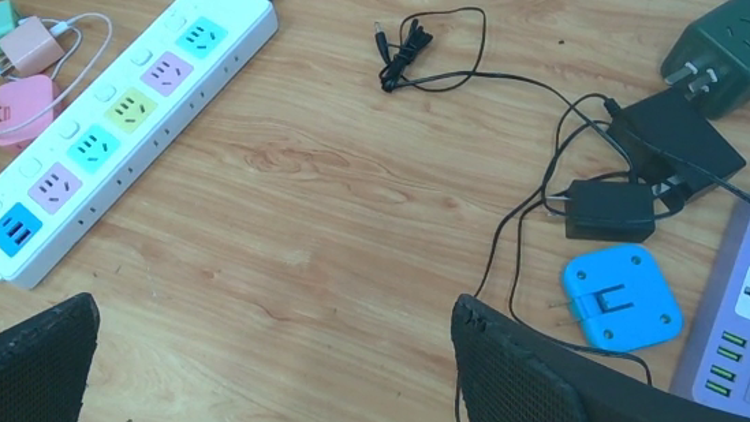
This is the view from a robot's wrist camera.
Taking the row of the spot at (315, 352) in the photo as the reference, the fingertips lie above it.
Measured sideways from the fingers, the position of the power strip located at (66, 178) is 17.1 centimetres to the left.
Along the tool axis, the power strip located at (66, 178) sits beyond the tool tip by 23.7 centimetres.
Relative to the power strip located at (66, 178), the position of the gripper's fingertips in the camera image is lower.
